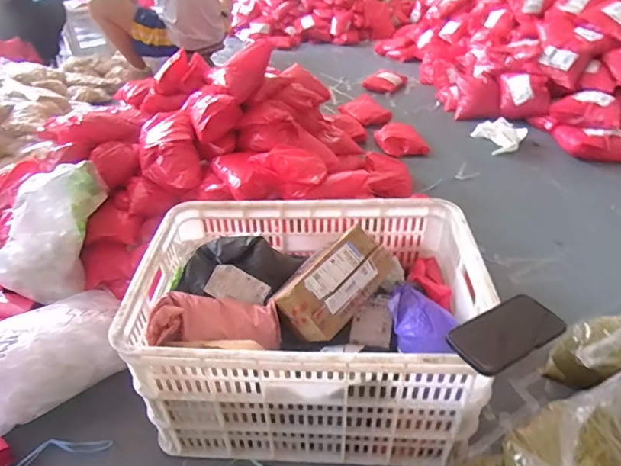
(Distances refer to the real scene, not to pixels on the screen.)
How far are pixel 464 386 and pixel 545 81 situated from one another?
163.3cm

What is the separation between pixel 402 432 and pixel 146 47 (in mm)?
2160

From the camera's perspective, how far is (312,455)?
0.825m

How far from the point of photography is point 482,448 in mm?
843

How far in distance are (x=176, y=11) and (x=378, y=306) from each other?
179.1 cm

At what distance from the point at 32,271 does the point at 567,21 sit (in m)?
2.224

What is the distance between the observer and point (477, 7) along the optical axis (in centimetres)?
241.8

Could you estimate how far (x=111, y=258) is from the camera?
1127mm

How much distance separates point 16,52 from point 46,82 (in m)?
0.148

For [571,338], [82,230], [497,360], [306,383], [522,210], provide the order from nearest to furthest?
[497,360] < [306,383] < [571,338] < [82,230] < [522,210]

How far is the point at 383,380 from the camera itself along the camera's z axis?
67.9cm

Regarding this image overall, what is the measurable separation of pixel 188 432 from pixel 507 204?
3.913 ft

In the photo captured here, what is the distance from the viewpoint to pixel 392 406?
72.0 centimetres

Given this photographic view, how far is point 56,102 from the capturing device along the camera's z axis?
1731 millimetres

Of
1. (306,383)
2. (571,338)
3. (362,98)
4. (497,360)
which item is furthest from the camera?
(362,98)

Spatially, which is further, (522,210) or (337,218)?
(522,210)

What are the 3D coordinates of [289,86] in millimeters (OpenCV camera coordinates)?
(-67, -450, 1390)

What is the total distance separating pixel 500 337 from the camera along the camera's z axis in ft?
2.090

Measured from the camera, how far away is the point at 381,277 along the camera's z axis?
2.799 ft

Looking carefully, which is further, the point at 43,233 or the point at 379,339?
the point at 43,233

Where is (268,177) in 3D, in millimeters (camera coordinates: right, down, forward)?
(-106, -136, 1099)

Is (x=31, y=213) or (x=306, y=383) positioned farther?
(x=31, y=213)

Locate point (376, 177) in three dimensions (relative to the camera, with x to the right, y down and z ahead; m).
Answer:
(0.222, -0.190, 1.555)
